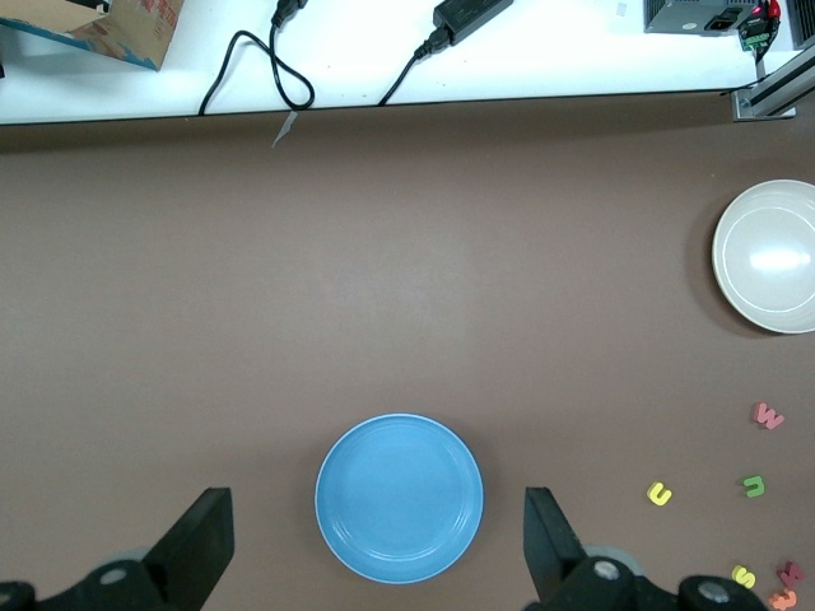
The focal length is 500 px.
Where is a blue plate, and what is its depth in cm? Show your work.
Pixel: (400, 490)
Edges: (398, 414), (398, 583)
Apparent span = 583 − 414 = 169 px
Physical span ≈ 19.9 cm
Depth = focal length × physical span / apparent span = 500 × 19.9 / 169 = 58.9 cm
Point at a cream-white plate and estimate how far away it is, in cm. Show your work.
Pixel: (765, 232)
Edges: (764, 182), (764, 327)
Apparent span = 327 − 182 = 145 px
Physical span ≈ 19.0 cm
Depth = focal length × physical span / apparent span = 500 × 19.0 / 145 = 65.5 cm
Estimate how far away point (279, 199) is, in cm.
61.9
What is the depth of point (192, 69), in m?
0.616
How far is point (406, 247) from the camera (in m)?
0.622
